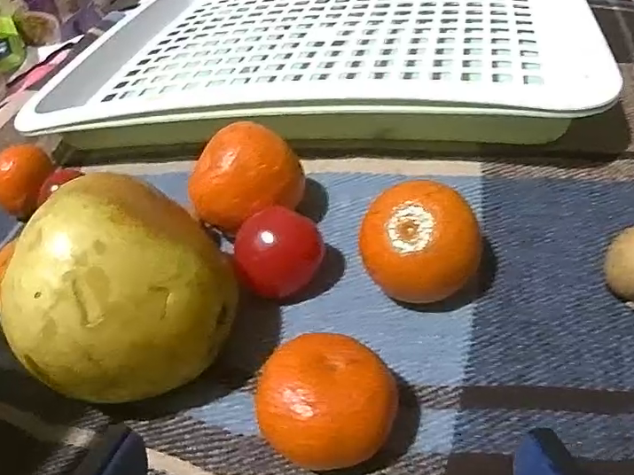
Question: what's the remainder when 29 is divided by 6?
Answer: 29 divided by 6 leaves a remainder of 5.

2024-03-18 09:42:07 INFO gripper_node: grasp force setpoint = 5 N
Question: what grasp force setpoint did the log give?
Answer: The grasp force setpoint was 5 N.

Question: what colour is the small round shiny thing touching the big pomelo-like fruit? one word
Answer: Red

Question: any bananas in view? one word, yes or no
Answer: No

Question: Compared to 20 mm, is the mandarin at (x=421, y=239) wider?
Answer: Yep.

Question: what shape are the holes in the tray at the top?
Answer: Small rectangular slots

